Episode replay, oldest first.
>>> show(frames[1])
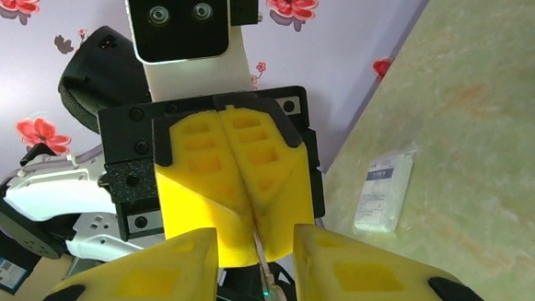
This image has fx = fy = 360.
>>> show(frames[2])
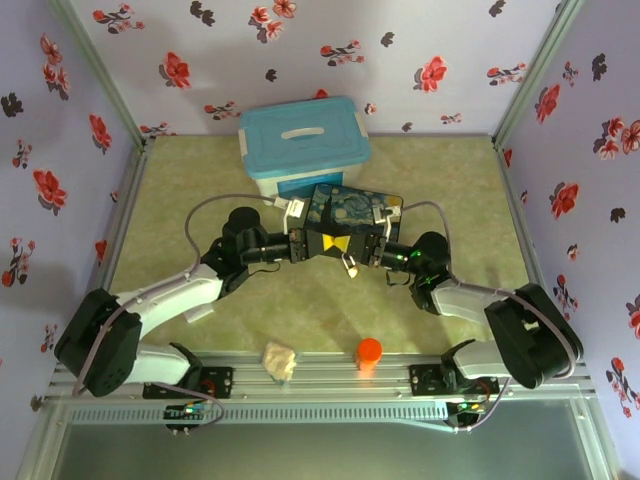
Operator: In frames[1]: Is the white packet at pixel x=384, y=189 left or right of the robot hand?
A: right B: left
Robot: A
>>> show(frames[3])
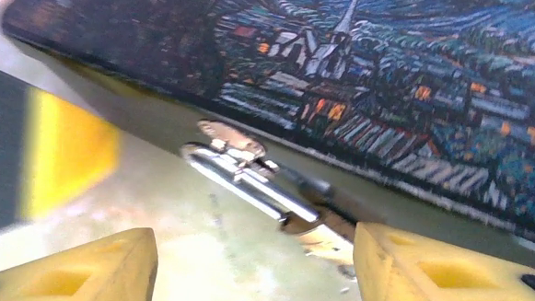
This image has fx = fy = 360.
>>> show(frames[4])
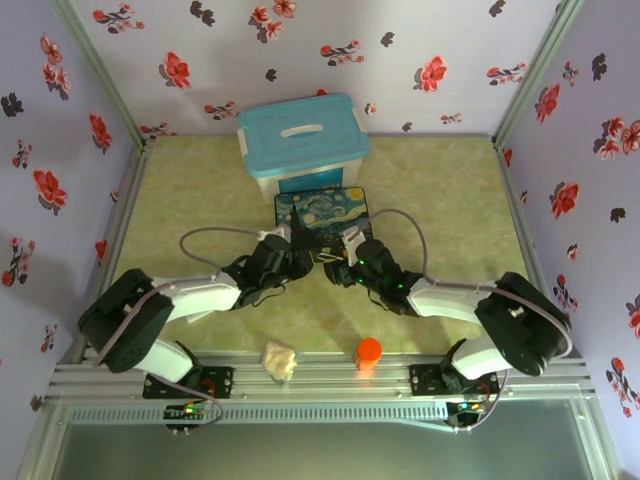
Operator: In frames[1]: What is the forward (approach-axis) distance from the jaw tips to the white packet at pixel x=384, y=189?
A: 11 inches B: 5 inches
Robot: A
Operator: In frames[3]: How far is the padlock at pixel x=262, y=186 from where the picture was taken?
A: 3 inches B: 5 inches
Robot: B
